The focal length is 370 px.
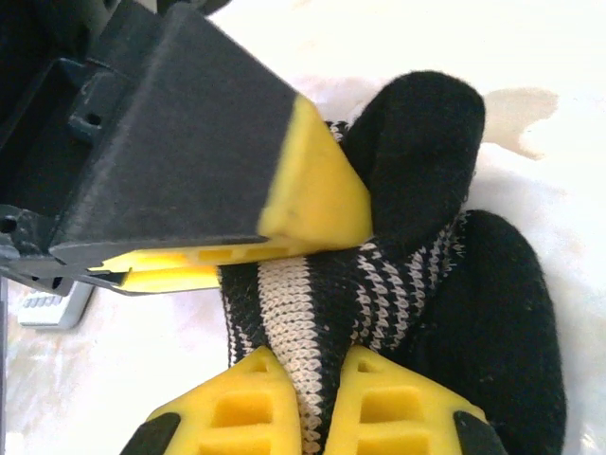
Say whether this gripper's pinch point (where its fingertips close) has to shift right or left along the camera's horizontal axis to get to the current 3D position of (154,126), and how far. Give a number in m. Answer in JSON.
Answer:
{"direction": "left", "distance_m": 0.028}

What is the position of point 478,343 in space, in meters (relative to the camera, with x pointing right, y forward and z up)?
(0.040, 0.084, -0.025)

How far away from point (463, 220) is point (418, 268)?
2.4cm

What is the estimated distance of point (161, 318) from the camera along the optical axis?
0.19 m

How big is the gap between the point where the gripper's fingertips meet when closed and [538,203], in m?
0.08

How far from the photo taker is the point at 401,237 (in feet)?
0.28

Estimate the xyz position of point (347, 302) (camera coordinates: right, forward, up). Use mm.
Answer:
(10, 82, -16)

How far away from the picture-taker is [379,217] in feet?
0.29

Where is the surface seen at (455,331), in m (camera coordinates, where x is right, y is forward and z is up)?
(0.037, 0.090, -0.024)

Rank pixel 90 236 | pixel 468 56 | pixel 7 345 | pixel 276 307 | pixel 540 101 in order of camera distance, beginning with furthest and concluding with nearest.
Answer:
1. pixel 7 345
2. pixel 468 56
3. pixel 540 101
4. pixel 276 307
5. pixel 90 236

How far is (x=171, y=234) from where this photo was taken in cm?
6.7

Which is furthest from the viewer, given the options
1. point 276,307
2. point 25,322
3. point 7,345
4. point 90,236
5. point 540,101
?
point 7,345

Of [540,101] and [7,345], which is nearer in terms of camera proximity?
[540,101]

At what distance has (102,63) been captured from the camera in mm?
78

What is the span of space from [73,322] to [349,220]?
231 millimetres

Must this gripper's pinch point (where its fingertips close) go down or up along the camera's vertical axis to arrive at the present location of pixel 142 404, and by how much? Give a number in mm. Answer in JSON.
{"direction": "down", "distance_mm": 42}

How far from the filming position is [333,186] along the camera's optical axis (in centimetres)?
8.2

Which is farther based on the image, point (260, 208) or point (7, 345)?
point (7, 345)

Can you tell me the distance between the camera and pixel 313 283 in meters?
0.08

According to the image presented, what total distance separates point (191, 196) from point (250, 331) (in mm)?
36

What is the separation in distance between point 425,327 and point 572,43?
103mm

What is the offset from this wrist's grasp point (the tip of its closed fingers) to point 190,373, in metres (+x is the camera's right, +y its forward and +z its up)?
(-0.048, 0.063, -0.024)

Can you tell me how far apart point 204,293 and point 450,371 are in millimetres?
119

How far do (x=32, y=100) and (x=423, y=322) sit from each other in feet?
0.33

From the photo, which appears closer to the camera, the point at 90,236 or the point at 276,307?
the point at 90,236

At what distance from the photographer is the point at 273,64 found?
0.24m

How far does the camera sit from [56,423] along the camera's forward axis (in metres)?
0.20
